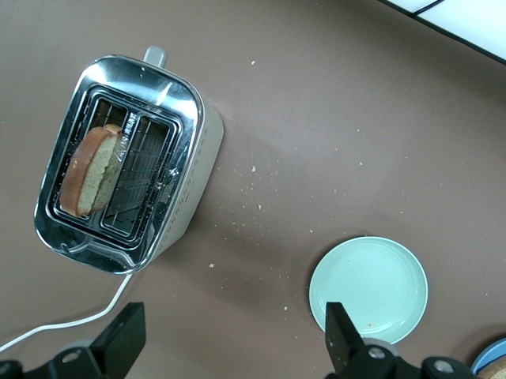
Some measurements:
Depth aside, aligning with the toaster @ (127, 190) needs a move of 15.2 centimetres left and 4.6 centimetres up.
In the pointing direction, the distance still to close between the jaws and the toaster @ (127, 190) is 22.6 centimetres.
